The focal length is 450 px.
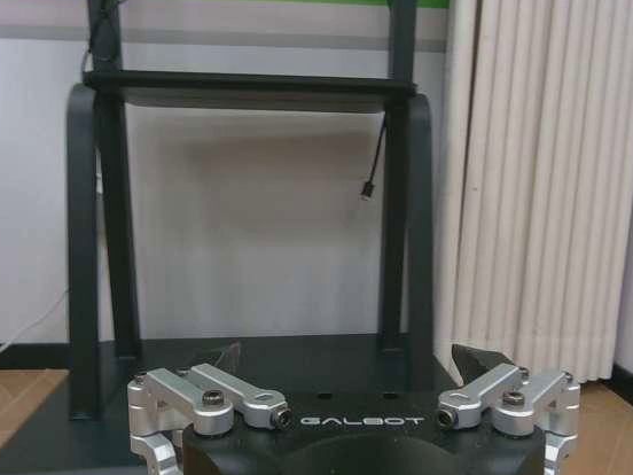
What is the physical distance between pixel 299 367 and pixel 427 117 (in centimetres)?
51.1

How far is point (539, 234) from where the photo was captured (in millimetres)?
871

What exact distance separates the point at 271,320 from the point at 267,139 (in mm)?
406

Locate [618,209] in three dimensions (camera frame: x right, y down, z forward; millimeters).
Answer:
(597, -55, 870)

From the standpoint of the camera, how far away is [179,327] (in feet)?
3.35

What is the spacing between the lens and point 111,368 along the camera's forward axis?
0.84 metres

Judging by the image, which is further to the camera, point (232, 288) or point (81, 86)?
point (232, 288)

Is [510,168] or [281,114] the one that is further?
[281,114]

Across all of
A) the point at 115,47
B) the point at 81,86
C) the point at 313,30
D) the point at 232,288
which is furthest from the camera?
the point at 232,288

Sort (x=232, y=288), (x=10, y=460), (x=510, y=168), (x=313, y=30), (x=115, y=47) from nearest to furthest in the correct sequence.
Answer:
(x=10, y=460) < (x=115, y=47) < (x=510, y=168) < (x=313, y=30) < (x=232, y=288)

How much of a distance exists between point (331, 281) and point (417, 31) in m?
0.56

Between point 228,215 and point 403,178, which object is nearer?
point 403,178

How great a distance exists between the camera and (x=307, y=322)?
3.405 ft

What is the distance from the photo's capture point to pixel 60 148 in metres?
0.92

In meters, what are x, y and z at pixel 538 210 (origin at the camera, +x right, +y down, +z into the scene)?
(0.432, -0.052, 0.863)

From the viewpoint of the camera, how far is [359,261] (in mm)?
1019

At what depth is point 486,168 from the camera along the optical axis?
83.9 centimetres

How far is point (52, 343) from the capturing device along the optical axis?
39.81 inches

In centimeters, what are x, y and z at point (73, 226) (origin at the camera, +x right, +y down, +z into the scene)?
(-36.5, -1.6, 68.1)

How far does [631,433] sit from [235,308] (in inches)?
32.35

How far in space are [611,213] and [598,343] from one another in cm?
27.2

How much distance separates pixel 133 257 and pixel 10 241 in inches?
12.45

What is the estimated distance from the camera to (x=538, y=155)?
845 millimetres
